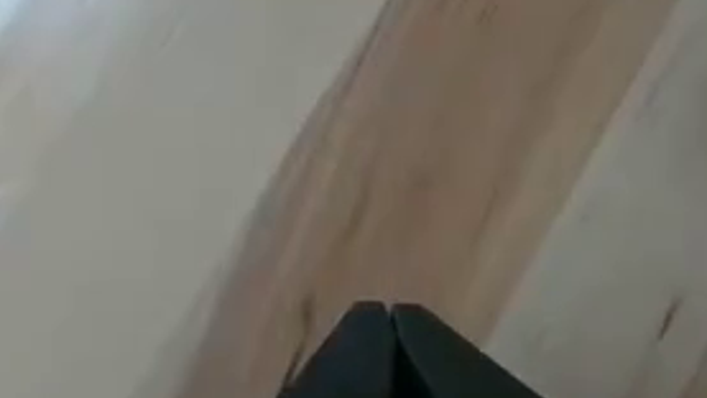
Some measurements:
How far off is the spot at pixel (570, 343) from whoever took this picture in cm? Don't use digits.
Eleven centimetres
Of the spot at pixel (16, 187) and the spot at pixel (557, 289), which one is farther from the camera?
The spot at pixel (16, 187)
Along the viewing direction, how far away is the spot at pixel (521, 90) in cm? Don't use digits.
Thirteen centimetres
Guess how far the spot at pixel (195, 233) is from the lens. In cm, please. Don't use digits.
Thirteen centimetres
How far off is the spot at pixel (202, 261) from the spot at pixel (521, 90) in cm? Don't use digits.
Six centimetres
